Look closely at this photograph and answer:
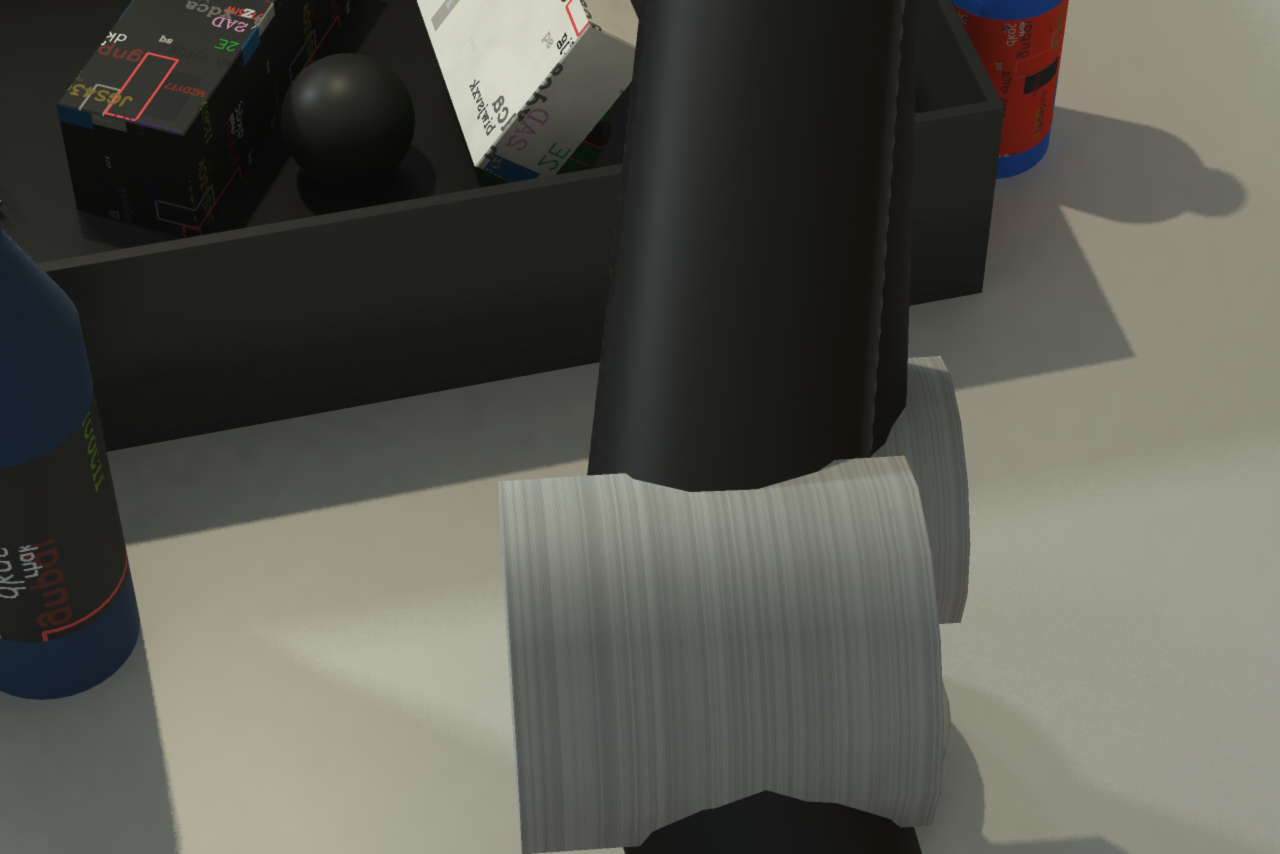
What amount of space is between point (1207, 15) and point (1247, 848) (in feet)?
1.762

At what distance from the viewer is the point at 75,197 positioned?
1.462 metres

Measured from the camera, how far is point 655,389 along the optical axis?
81.0 centimetres

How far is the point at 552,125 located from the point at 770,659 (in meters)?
0.621

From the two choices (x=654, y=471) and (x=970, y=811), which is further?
(x=970, y=811)

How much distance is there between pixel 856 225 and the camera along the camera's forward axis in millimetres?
838

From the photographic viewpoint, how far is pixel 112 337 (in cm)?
131.2

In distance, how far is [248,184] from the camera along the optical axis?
1.482m

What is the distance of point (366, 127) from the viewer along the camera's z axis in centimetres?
143.4

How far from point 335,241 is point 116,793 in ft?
0.854

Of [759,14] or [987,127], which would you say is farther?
[987,127]

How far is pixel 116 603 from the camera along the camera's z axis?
4.115ft

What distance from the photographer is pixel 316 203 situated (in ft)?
4.830

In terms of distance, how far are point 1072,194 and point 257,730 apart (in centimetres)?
50.7

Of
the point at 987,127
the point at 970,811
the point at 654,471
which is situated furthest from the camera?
the point at 987,127

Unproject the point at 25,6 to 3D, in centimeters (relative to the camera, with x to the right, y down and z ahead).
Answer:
(-33.0, -22.6, 157.6)

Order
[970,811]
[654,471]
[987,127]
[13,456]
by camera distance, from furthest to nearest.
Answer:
[987,127]
[970,811]
[13,456]
[654,471]

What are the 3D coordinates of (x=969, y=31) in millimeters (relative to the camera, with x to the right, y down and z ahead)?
(160, -192, 1423)

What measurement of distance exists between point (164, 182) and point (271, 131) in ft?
0.309

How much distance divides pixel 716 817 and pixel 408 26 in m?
0.859

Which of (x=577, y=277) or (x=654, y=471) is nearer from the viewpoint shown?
(x=654, y=471)

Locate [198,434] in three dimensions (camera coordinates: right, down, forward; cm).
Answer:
(-20.6, 0.4, 137.0)

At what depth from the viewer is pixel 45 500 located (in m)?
1.178
